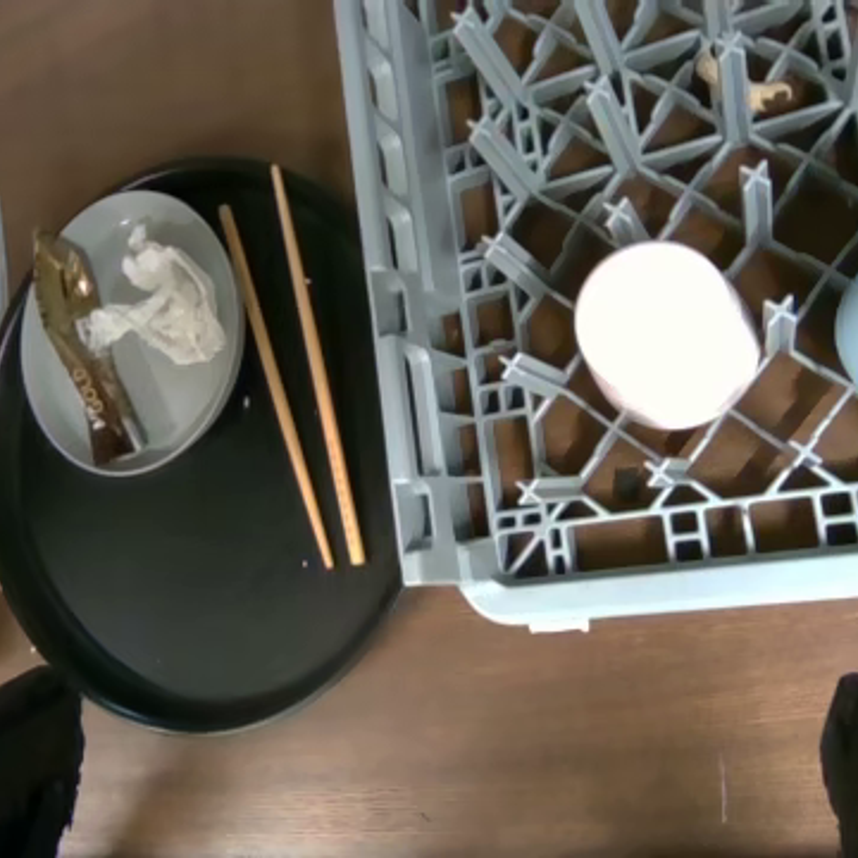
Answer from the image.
### Is a finger opening of 0.1 m wide enough for the pink cup? Answer yes or no.
Yes

### Does the pink cup need moving right or left to be centred horizontally in the frame?
Left

